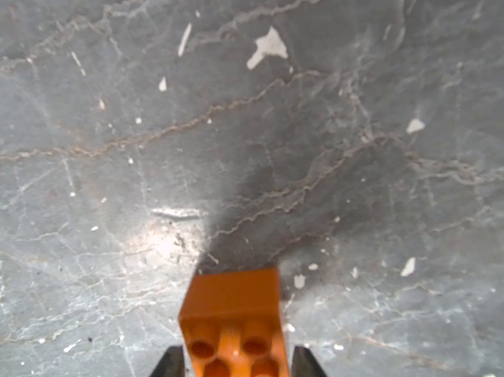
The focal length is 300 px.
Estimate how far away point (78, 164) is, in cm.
9.8
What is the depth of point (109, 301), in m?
0.119
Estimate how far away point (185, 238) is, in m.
0.105
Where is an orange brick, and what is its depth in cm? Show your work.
Position in the image: (229, 313)
Opposite edges: (185, 341), (281, 331)
Size in pixels = √((281 - 185)² + (341 - 331)²) = 97 px
True size ≈ 3.0 cm
Depth = focal length · true size / size in pixels = 300 · 3.0 / 97 = 9.3 cm
